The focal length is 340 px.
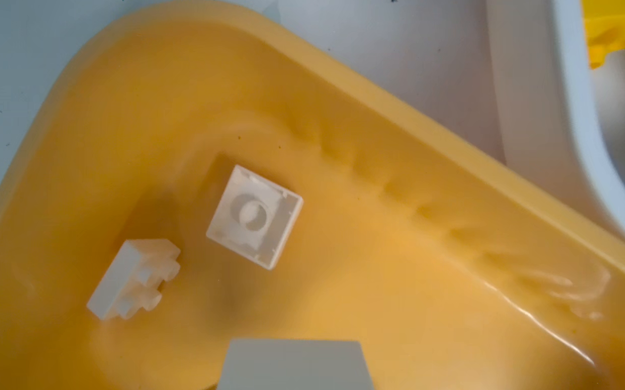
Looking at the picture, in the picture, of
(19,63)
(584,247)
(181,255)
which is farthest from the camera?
(19,63)

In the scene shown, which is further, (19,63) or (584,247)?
(19,63)

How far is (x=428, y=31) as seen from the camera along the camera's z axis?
0.522 feet

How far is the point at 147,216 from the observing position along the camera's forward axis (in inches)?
6.15

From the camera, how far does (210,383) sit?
0.150 m

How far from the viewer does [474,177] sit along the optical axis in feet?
0.300

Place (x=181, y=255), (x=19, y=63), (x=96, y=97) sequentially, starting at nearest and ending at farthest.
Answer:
1. (x=96, y=97)
2. (x=181, y=255)
3. (x=19, y=63)

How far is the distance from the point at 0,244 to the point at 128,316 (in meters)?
0.058

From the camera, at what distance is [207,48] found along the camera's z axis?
0.111 metres

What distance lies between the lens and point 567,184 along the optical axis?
0.099m

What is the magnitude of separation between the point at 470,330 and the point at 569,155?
8.3 cm

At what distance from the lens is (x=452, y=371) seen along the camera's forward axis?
0.478ft

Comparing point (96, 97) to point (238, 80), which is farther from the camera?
point (238, 80)

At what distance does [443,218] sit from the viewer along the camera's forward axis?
13.5 cm

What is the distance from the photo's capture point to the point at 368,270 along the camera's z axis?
0.495 feet

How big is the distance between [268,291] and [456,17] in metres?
0.138

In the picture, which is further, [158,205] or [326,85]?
[158,205]

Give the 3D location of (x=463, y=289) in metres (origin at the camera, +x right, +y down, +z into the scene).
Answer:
(0.064, 0.039, 0.147)

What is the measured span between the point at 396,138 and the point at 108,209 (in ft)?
0.388

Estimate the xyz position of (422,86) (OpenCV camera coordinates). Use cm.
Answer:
(4.7, -4.3, 15.7)

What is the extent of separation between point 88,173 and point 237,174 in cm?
5.6

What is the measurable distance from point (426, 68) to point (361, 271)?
0.087 m

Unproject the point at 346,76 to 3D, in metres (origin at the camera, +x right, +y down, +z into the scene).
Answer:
(0.008, -0.028, 0.093)
